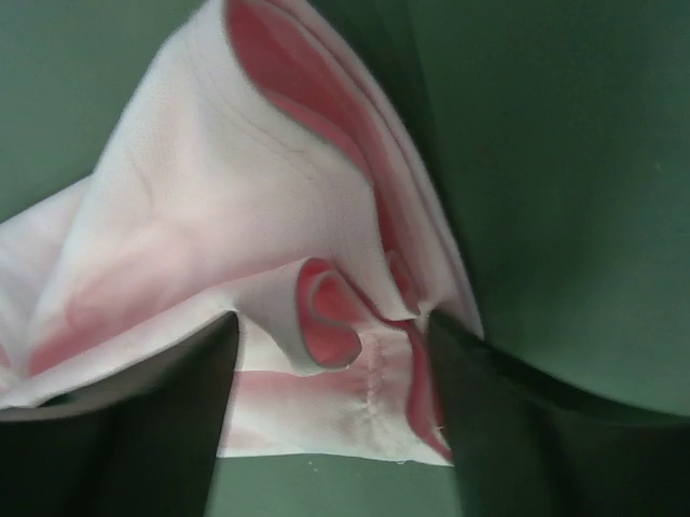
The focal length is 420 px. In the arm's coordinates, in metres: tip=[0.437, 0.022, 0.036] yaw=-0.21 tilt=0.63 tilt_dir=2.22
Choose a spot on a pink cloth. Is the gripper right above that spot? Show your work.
Pink cloth: at (260, 189)
Where the gripper would land: (334, 319)
Gap right in the image ≈ -0.027 m
Gap up in the image ≈ 0.043 m
Image right, in the arm's axes = (cos(yaw), sin(yaw)) = (cos(-0.21), sin(-0.21)) = (0.978, -0.208)
Image up, in the arm's axes = (-sin(yaw), cos(yaw)) = (0.208, 0.978)
Move = gap right * image right + gap up * image up = -0.027 * (0.978, -0.208) + 0.043 * (0.208, 0.978) = (-0.017, 0.048) m
New position = tip + move = (0.437, 0.022) + (-0.017, 0.048) = (0.420, 0.070) m
Length of the move = sqrt((-0.017)^2 + 0.048^2) = 0.051 m
Lined up (within 0.02 m)? 0.051 >= 0.02, so no
